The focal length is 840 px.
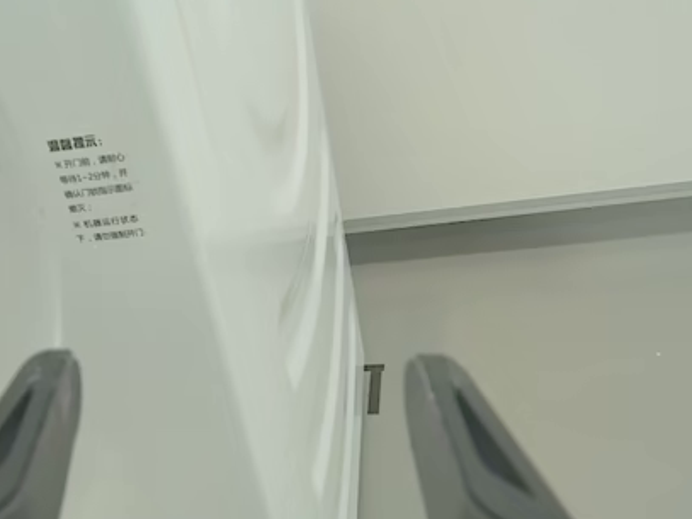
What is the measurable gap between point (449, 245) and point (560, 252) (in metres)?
0.127

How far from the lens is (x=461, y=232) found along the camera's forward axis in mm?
1081

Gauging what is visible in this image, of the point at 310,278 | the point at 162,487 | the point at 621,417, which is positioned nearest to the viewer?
the point at 162,487

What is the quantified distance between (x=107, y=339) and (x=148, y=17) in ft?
0.434

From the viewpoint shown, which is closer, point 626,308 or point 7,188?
point 7,188

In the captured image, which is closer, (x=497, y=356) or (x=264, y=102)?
(x=264, y=102)

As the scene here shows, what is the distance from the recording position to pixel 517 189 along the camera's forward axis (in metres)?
0.964

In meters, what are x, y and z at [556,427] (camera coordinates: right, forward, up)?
(0.181, 0.774, -0.148)

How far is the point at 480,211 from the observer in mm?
979

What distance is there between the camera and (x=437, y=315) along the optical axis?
93.8 cm

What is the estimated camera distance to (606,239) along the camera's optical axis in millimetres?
1028

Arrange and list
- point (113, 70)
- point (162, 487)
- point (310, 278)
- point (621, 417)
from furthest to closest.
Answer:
point (621, 417)
point (310, 278)
point (162, 487)
point (113, 70)

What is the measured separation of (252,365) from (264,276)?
56 millimetres

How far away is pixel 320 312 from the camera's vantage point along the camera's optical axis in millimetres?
596

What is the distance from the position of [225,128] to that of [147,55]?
0.292 ft

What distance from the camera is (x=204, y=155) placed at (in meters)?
0.334

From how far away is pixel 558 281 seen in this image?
96.6cm

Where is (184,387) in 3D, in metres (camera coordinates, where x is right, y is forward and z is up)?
(-0.069, 0.352, -0.054)

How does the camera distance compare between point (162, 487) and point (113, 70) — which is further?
point (162, 487)

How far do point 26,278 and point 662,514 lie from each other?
0.538m

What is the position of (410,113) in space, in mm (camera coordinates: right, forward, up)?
(63, 915, 153)

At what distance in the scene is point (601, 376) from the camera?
2.702ft

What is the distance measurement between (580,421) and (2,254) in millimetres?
579
